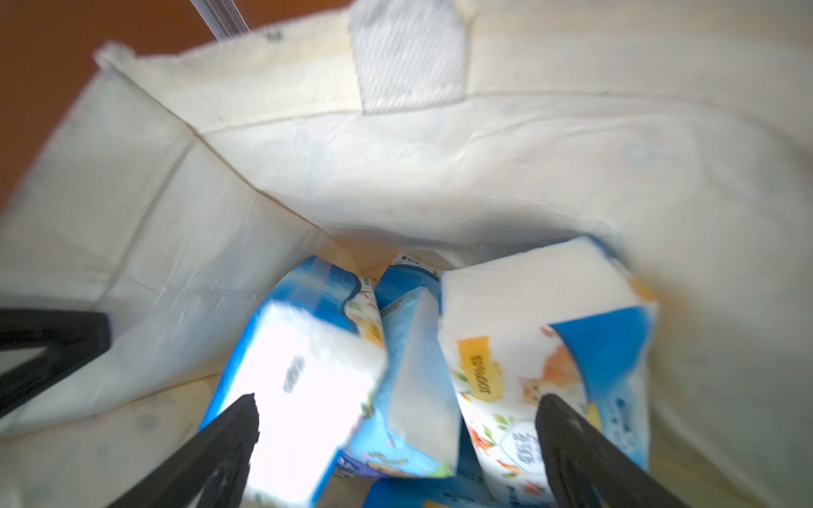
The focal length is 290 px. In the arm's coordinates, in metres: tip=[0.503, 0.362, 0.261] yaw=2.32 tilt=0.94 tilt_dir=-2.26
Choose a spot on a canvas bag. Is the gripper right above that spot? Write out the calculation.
Canvas bag: pixel (395, 176)
Going straight down, the gripper lands at: (424, 408)
Gap right in the image ≈ -0.004 m
Gap up in the image ≈ 0.098 m
Image right, in the arm's axes = (cos(yaw), sin(yaw)) = (cos(2.32), sin(2.32)) = (-0.681, 0.732)
Image up, in the arm's axes = (-sin(yaw), cos(yaw)) = (-0.732, -0.681)
Move = gap right × image right + gap up × image up = -0.004 × (-0.681, 0.732) + 0.098 × (-0.732, -0.681) = (-0.069, -0.070) m
Goal = tip + move = (0.503, 0.362) + (-0.069, -0.070) = (0.434, 0.292) m
Length of the move = √((-0.069)² + (-0.070)²) = 0.098 m
Lined up (within 0.02 m)? 0.098 ≥ 0.02, so no
